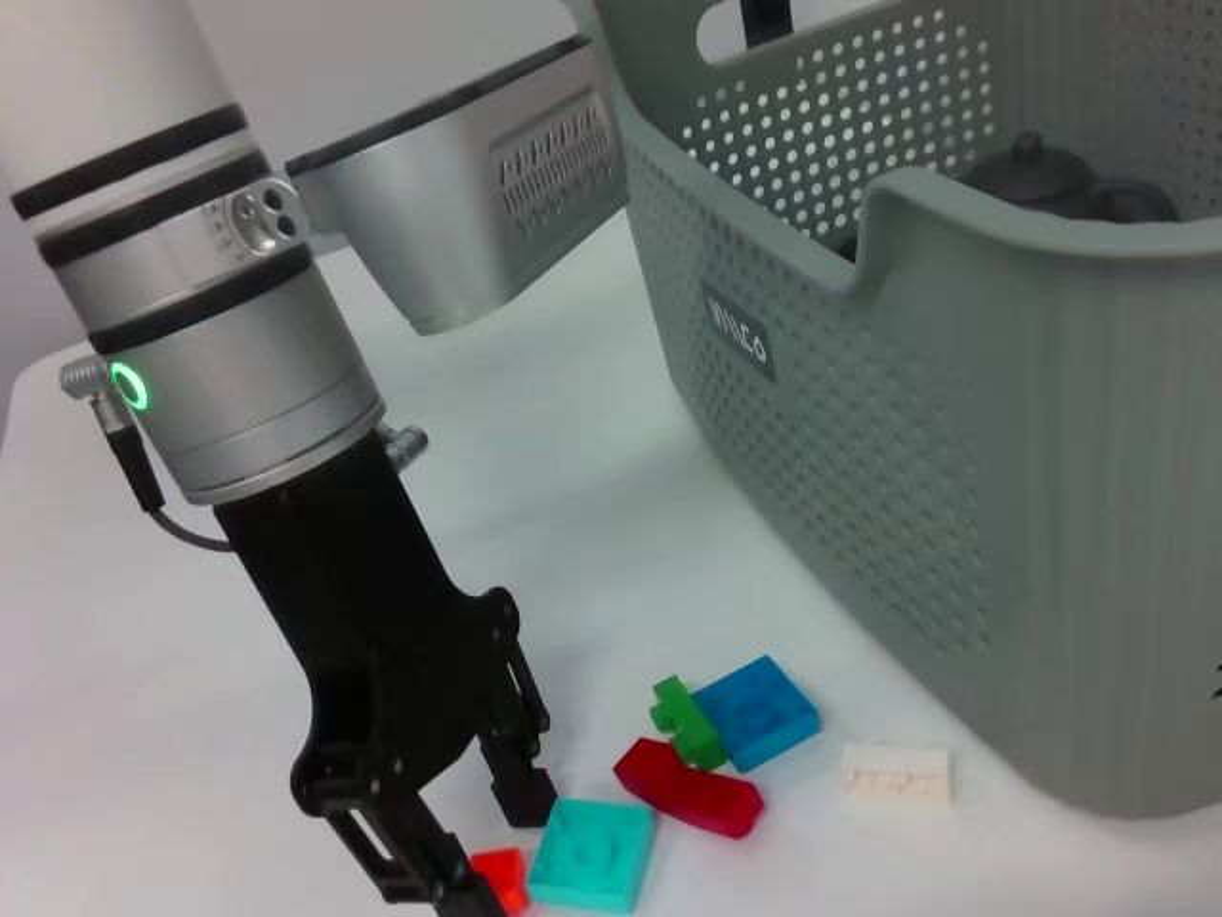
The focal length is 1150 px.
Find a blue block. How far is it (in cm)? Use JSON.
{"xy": [757, 711], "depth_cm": 37.6}
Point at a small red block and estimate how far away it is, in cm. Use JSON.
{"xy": [503, 868], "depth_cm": 34.9}
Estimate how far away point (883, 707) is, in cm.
37.8
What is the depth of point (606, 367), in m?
0.58
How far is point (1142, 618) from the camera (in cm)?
26.8
